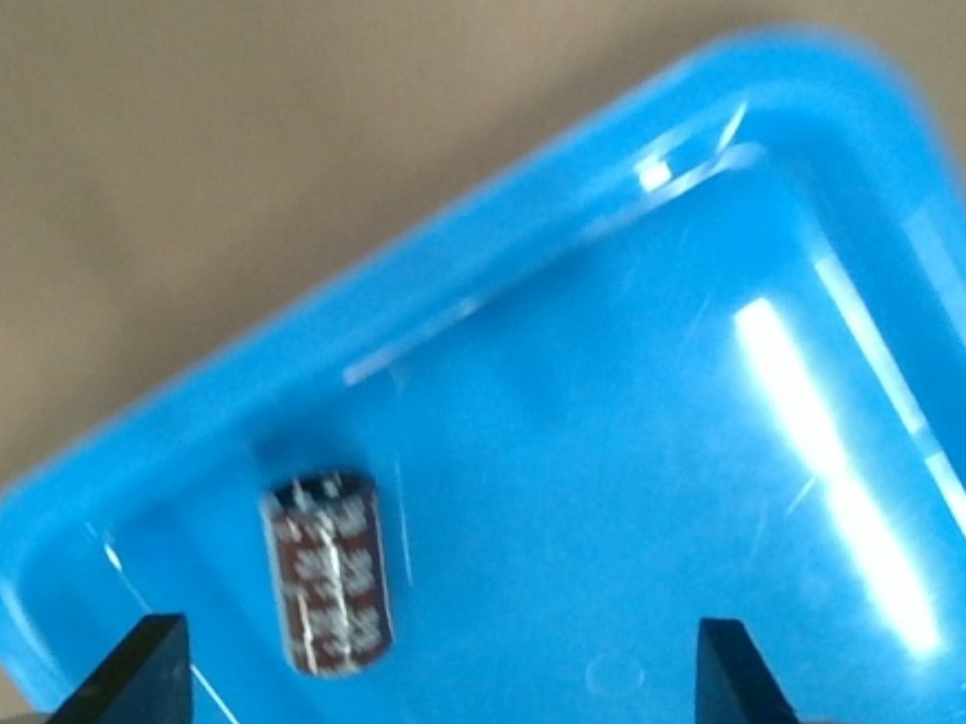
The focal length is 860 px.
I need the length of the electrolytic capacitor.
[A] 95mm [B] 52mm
B

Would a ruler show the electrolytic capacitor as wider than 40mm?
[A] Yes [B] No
B

